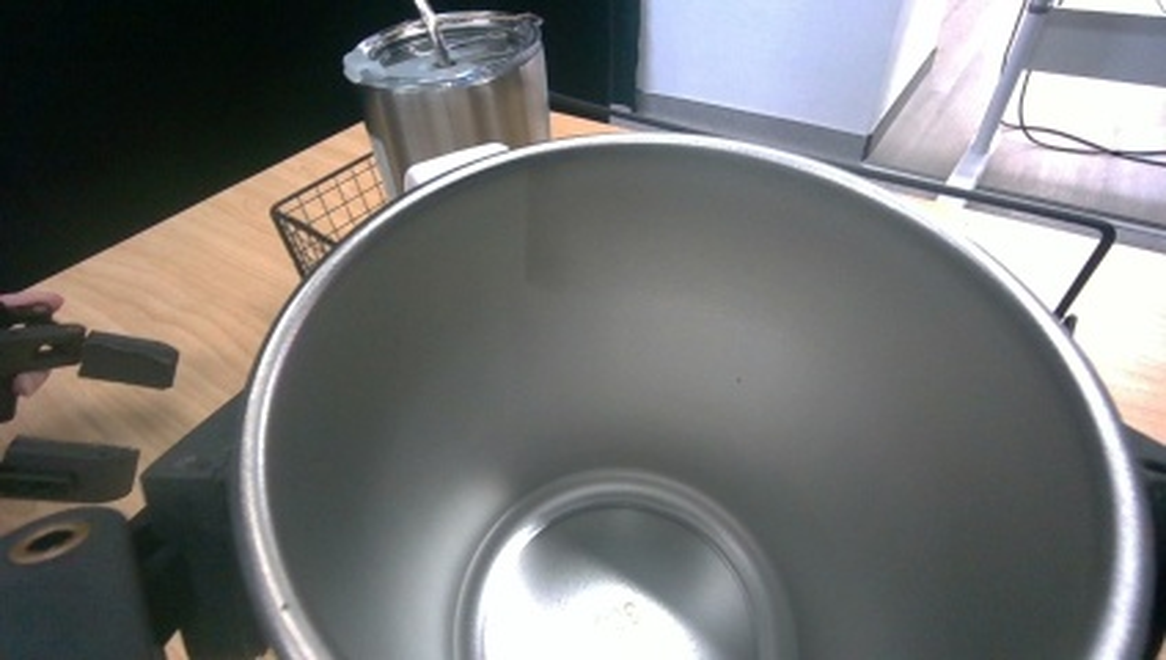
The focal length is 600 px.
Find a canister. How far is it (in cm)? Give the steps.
Position in the image: (468, 103)
Opposite edges: (367, 120), (542, 56)
Size in pixels = √((542 − 367)² + (120 − 56)²) = 186 px
Real size ≈ 8.1 cm
Distance from the camera = focal length × real size ÷ size in pixels = 600 × 8.1 ÷ 186 = 26.1 cm
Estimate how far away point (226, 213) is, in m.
0.50
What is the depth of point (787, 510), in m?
0.11
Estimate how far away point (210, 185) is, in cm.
92.6
